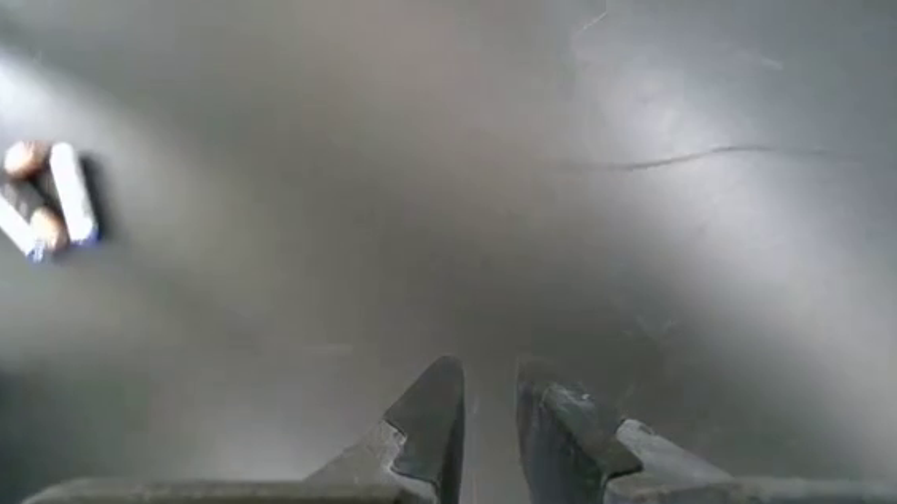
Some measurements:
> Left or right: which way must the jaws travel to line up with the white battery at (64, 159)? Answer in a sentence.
The side of the gripper that the white battery at (64, 159) is on is the left.
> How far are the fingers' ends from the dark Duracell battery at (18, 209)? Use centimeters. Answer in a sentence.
The straight-line distance between the gripper tips and the dark Duracell battery at (18, 209) is 24.6 centimeters.
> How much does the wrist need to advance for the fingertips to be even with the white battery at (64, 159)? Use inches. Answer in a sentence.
Measured along the approach axis, the fingertips are short of the white battery at (64, 159) by 5.6 inches.
